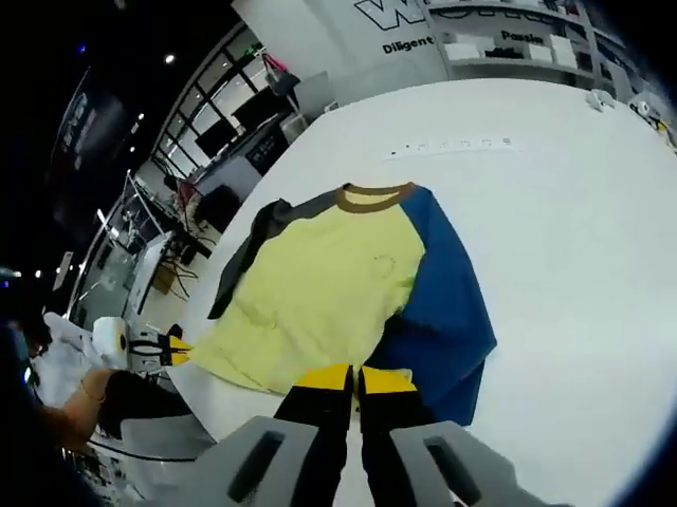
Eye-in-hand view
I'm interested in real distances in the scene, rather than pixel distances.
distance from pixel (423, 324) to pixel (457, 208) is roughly 16 centimetres
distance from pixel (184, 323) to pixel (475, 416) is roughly 60 centimetres
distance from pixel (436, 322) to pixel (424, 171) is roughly 26 centimetres
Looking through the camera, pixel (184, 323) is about 43 centimetres away.
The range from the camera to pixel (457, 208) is 26 centimetres.
